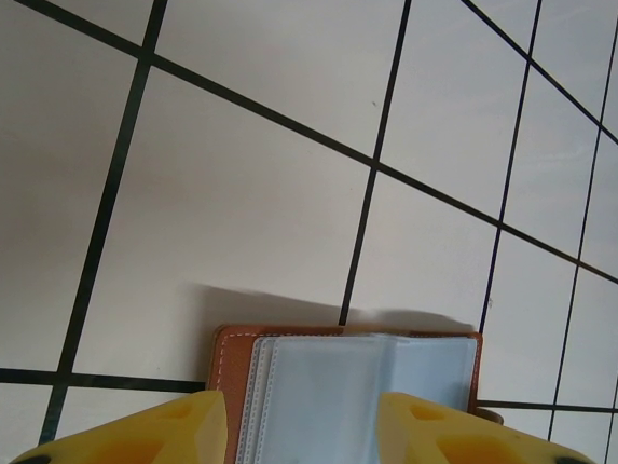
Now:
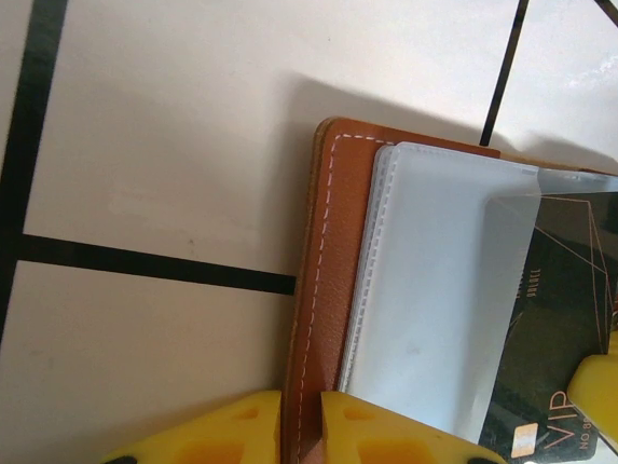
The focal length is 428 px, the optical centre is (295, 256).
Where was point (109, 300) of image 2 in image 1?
[113, 404]
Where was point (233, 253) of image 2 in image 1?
[183, 373]
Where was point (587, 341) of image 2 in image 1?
hidden
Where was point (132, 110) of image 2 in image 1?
[128, 305]
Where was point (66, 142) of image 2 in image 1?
[95, 325]
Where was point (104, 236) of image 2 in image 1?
[111, 370]
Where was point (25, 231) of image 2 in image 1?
[72, 371]
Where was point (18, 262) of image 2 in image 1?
[68, 387]
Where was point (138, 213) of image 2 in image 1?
[130, 356]
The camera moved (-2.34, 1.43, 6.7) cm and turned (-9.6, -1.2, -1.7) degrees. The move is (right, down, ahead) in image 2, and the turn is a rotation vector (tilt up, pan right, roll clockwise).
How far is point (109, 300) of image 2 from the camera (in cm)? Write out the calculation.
In image 1: (113, 404)
Lens distortion: small
Corrected for the turn = (113, 404) rotated by (9.6, 1.2, 1.7) degrees = (128, 322)
Parallax in y = 322 - 300 = 22 px
Pixels from centre = 322 - 256 = 66 px
Depth = (focal length × move down - pixels from centre × move ahead) / parallax = (428 × 1.43 - 66 × 6.7) / 22 = (612.04 - 442.2) / 22 = 169.84 / 22 = 7.7 cm
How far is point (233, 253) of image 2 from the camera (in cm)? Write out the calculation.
In image 1: (183, 373)
Lens distortion: small
Corrected for the turn = (183, 373) rotated by (9.6, 1.2, 1.7) degrees = (193, 295)
Parallax in y = 295 - 253 = 42 px
Pixels from centre = 295 - 256 = 39 px
Depth = (focal length × move down - pixels from centre × move ahead) / parallax = (428 × 1.43 - 39 × 6.7) / 42 = (612.04 - 261.3) / 42 = 350.74 / 42 = 8.4 cm
